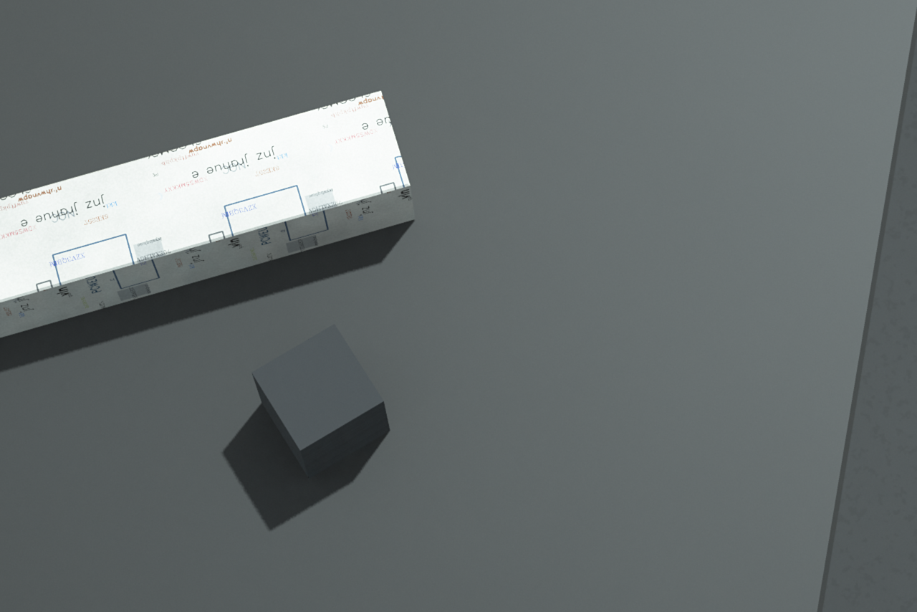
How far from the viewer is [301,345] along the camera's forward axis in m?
1.129

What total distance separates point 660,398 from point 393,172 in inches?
5.33

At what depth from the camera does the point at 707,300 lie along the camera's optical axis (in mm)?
1167

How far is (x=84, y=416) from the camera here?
3.811 ft

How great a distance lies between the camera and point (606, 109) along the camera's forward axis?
47.11 inches

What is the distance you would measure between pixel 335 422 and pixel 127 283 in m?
0.107

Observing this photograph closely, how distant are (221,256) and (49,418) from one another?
9.2 centimetres

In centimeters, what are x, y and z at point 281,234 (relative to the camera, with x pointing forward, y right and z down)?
(115.8, -6.9, -2.8)

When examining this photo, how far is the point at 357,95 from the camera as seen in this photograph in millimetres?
1203

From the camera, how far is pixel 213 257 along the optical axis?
1160 millimetres

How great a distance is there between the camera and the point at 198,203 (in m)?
1.151

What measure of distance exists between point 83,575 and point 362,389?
13.0 centimetres

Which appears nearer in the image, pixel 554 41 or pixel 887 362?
pixel 554 41

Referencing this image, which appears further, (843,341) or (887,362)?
(887,362)

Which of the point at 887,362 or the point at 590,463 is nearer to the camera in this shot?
the point at 590,463

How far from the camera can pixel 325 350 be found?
1128mm

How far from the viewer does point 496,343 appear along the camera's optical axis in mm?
1164

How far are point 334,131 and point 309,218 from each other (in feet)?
0.118

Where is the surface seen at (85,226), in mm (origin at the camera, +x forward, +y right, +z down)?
(1149, -144, -31)

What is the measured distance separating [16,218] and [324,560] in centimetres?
17.8

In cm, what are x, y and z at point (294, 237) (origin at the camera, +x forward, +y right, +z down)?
(116.5, -6.4, -2.7)
